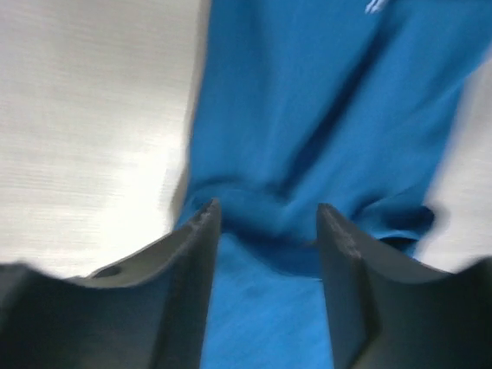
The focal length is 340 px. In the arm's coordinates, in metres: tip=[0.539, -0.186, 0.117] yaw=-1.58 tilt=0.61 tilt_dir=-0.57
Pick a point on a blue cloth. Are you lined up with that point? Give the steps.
Blue cloth: pixel (332, 91)
Spot straight below the gripper: (224, 142)
Error right in the picture ≈ 0.079 m
Error up in the picture ≈ 0.031 m
Picture right, in the arm's axes = (cos(yaw), sin(yaw)) = (cos(-1.58), sin(-1.58)) = (-0.009, -1.000)
Picture up, in the arm's axes = (-sin(yaw), cos(yaw)) = (1.000, -0.009)
Move = error right × picture right + error up × picture up = 0.079 × (-0.009, -1.000) + 0.031 × (1.000, -0.009) = (0.030, -0.079) m
New position = tip + move = (0.539, -0.186) + (0.030, -0.079) = (0.569, -0.265) m
Distance to move = √(0.030² + (-0.079)²) = 0.085 m
Lined up (within 0.02 m)? 0.085 ≥ 0.02, so no
